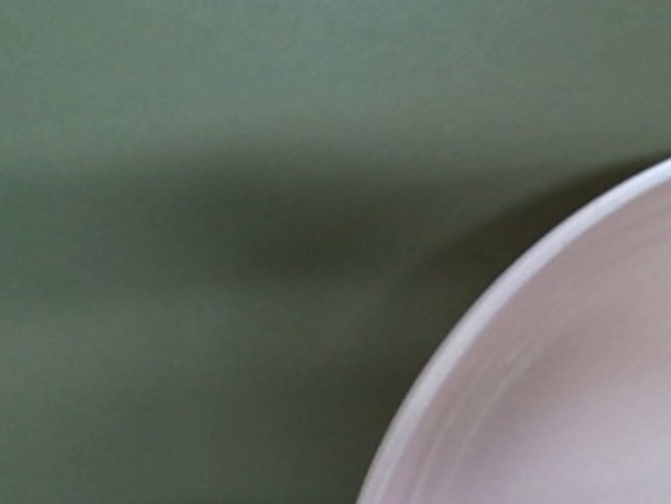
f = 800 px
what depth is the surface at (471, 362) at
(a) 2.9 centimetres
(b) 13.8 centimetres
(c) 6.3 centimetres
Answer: b
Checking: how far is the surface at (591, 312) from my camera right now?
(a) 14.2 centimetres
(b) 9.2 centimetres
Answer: a
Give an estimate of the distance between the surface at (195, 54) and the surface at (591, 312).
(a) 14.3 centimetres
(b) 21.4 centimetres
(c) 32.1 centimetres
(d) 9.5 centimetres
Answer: d
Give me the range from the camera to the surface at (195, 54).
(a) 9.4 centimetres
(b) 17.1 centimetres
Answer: b
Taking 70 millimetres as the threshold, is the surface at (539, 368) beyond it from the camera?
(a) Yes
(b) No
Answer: a
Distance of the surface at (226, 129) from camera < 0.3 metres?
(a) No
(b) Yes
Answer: b
